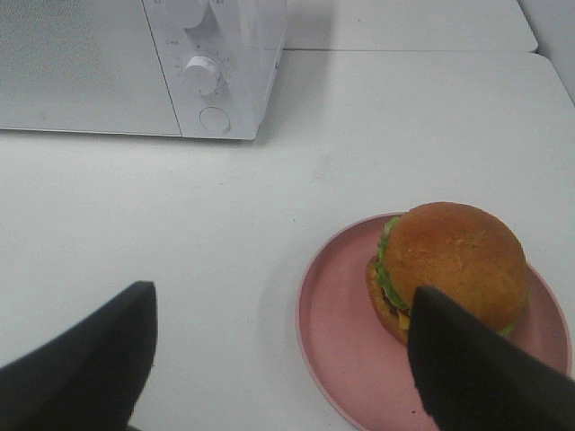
Prompt: From the camera's perspective, if the gripper moves sideways to knock the burger aside, is the gripper side farthest from the burger its right or left?
Response: left

Prompt: After exchanging the two side halves of this picture, would the right half contain the burger?
Response: no

